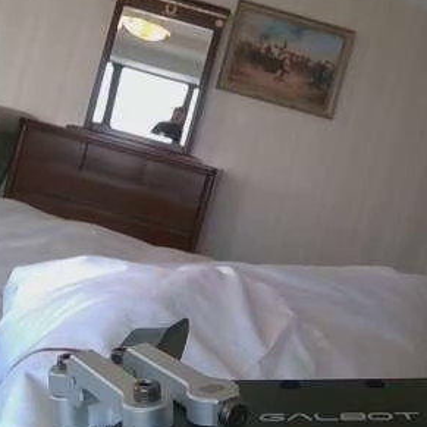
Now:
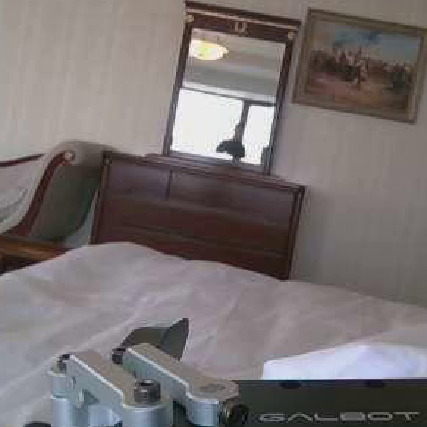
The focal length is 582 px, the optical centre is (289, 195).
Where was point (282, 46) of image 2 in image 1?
[210, 32]
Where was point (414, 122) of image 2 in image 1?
[332, 118]
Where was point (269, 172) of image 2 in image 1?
[186, 153]
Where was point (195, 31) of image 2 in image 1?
[126, 9]
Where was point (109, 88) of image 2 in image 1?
[35, 57]
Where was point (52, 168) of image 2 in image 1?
out of view
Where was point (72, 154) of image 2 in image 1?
out of view
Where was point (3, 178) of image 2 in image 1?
out of view
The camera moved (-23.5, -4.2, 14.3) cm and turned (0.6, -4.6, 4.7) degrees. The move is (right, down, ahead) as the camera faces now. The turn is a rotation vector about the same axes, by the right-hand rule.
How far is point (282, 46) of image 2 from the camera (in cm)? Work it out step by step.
Match in image 1: (210, 32)
Lens distortion: small
Without the rotation = (210, 32) rotated by (-0.6, 4.6, -4.7) degrees = (245, 45)
Shift in x = 245 − 282 = -37 px
Pixels from centre = 245 − 289 = -44 px
Depth = (focal length × move right − pixels from centre × move ahead) / shift = (582 × (-23.5) − (-44) × 14.3) / (-37) = (-13677 − (-629.2)) / (-37) = -13047.8 / (-37) = 352.6 cm
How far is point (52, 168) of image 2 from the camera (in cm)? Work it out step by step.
Match in image 1: out of view, so can't triangulate
Depth ≈ 288.4 cm
